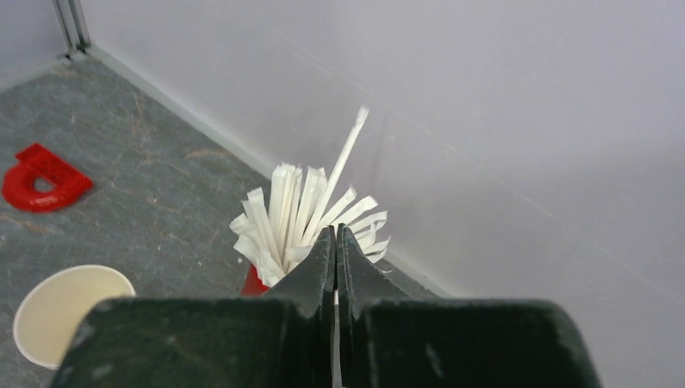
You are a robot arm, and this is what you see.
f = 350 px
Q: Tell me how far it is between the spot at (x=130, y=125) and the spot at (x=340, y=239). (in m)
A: 0.59m
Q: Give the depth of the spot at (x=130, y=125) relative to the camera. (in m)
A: 0.58m
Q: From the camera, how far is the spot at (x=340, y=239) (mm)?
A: 127mm
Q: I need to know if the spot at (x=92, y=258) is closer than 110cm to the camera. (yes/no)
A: yes
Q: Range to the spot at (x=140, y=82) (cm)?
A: 65cm
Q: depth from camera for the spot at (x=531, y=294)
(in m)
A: 0.53m
